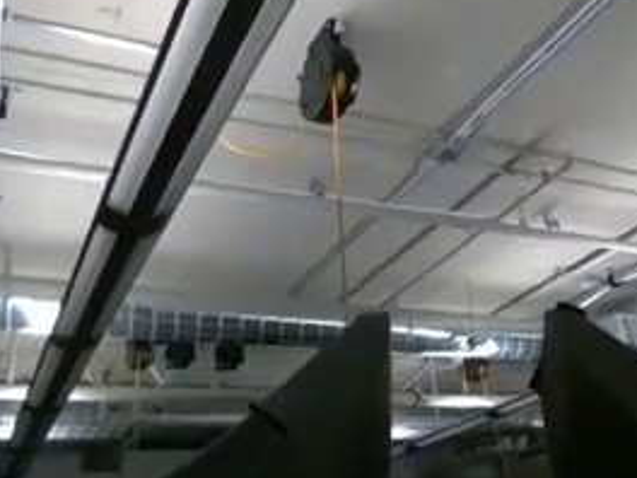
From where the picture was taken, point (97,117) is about 306 cm away.
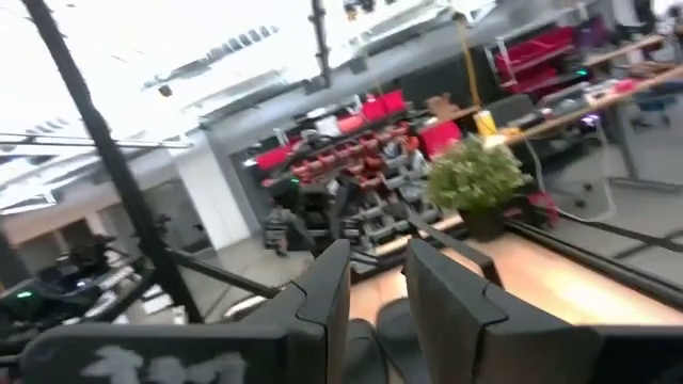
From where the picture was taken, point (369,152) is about 238 cm away.
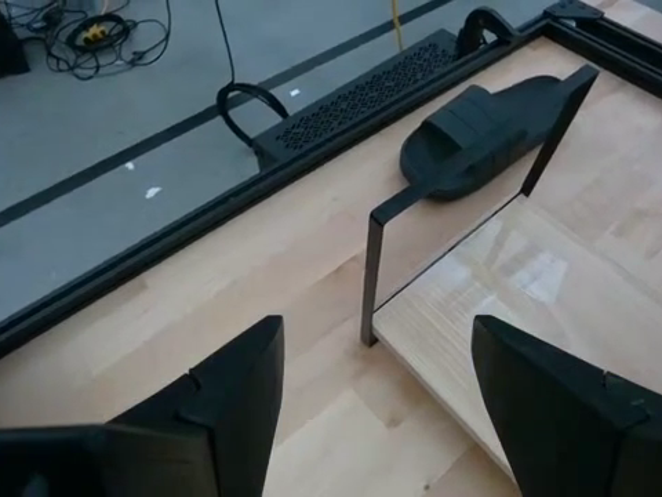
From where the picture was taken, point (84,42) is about 205 cm away.
